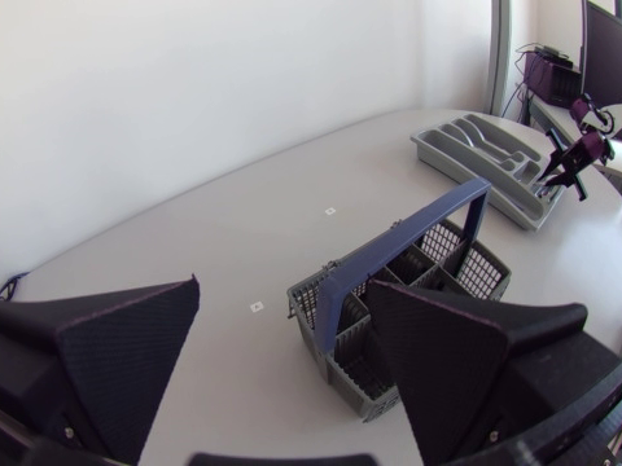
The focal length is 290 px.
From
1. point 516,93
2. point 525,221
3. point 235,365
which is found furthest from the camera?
point 516,93

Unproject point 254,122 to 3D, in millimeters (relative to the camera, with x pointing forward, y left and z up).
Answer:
(664, 133, 267)

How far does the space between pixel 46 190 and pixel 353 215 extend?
66.7 centimetres

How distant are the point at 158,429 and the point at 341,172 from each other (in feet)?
1.968

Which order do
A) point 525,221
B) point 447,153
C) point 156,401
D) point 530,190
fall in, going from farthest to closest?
point 447,153 → point 530,190 → point 525,221 → point 156,401

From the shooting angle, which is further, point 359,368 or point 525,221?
point 525,221

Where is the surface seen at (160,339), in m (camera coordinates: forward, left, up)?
(0.073, 0.043, -0.032)

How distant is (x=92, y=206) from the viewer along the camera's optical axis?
54.0 cm

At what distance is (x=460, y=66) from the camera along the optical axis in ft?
3.177

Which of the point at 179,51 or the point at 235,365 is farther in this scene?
the point at 179,51

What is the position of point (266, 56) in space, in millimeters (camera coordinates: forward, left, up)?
(575, 94, 400)

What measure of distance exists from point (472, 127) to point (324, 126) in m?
0.418

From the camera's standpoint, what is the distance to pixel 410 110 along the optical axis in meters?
0.876

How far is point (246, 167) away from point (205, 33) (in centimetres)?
34.3

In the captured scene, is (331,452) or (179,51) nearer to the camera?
(331,452)

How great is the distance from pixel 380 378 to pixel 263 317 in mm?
187

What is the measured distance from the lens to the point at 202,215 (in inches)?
23.11

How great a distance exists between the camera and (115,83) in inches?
16.83

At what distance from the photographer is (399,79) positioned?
834mm

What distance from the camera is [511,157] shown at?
0.593m

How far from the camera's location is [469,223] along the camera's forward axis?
1.003 ft

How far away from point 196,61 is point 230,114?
0.152 metres

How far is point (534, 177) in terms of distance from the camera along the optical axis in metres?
0.516
